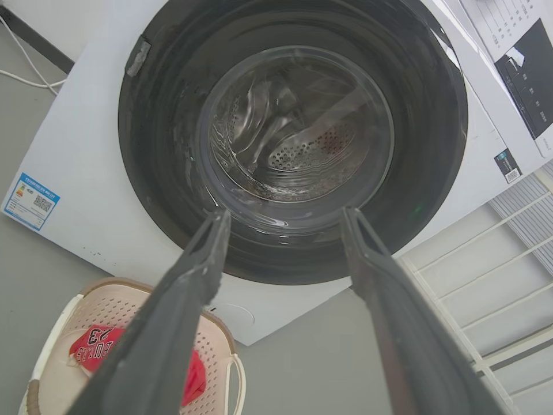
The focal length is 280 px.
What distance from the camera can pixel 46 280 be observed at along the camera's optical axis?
53.9 centimetres

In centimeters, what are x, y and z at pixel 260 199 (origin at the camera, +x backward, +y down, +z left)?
(-55.0, -1.6, 3.2)

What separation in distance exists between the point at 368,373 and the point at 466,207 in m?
0.910

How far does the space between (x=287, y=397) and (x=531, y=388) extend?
1693mm

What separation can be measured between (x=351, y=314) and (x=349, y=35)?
122.8 cm

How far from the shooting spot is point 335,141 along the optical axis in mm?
480

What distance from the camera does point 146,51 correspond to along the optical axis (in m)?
0.343

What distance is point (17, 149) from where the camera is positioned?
658mm

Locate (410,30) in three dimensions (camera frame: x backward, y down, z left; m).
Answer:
(-0.321, -0.213, -0.161)

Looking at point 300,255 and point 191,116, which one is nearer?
point 191,116

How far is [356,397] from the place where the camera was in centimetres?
97.1

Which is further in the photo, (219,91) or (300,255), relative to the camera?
(300,255)

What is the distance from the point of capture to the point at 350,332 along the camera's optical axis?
1.210 metres

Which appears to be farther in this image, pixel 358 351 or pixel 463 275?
pixel 463 275

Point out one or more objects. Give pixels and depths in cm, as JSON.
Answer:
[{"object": "white slatted rack", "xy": [527, 277], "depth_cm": 157.4}, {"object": "door", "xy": [292, 132], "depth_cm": 47.9}]

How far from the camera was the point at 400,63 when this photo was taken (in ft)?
1.145

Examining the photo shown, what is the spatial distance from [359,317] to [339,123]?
115.2 centimetres

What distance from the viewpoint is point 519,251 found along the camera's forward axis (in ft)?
5.245
